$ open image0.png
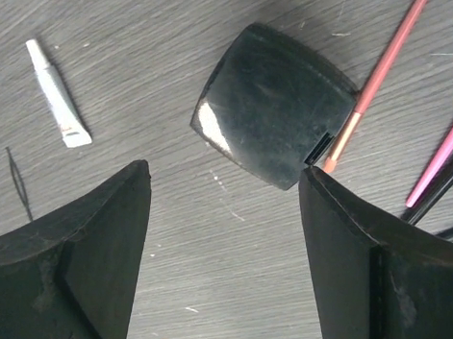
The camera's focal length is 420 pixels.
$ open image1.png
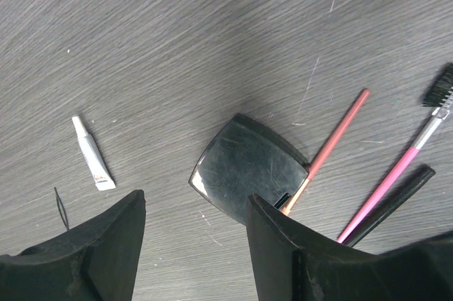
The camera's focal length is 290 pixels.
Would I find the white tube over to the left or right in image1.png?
Left
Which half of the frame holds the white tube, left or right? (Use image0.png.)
Left
